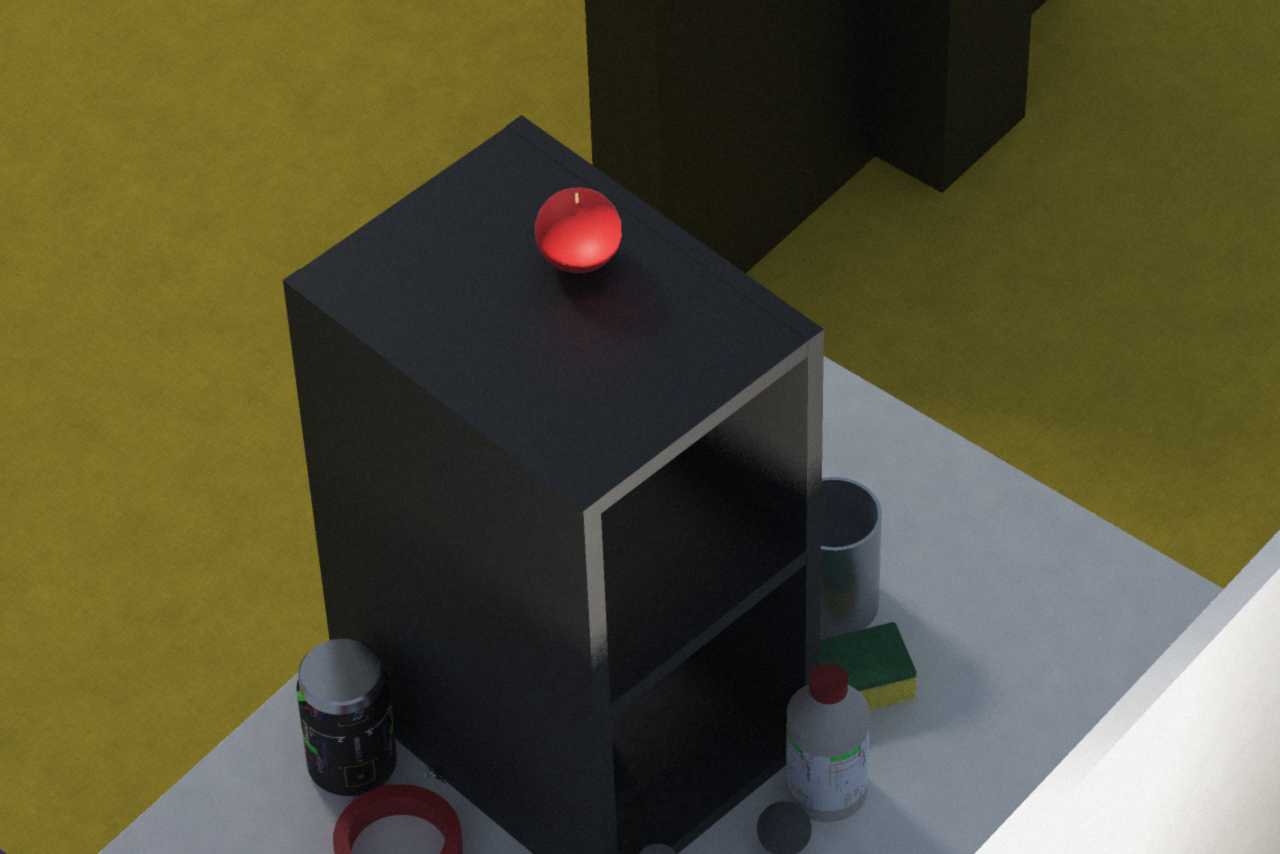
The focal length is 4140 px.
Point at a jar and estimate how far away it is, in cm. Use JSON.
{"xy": [346, 717], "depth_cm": 320.7}
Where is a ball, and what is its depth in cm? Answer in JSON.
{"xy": [784, 828], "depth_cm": 320.6}
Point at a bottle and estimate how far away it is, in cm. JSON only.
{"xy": [828, 746], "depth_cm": 318.3}
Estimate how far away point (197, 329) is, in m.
4.56
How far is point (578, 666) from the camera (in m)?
2.99
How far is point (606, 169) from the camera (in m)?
4.38
